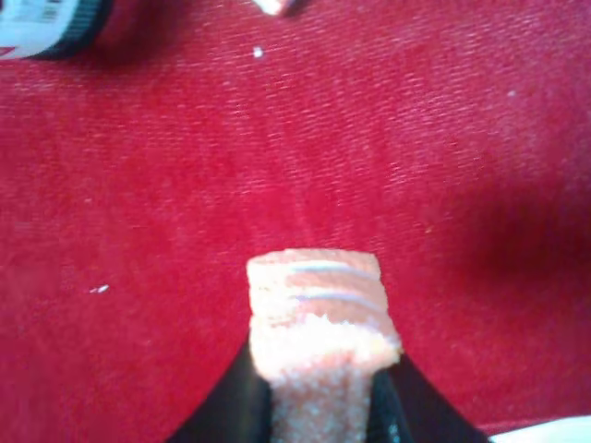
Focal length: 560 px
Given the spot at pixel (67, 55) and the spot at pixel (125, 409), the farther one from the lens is the spot at pixel (125, 409).
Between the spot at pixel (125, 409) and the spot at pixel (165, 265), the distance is 9.9 centimetres.
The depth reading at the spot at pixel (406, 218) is 28.2 centimetres.
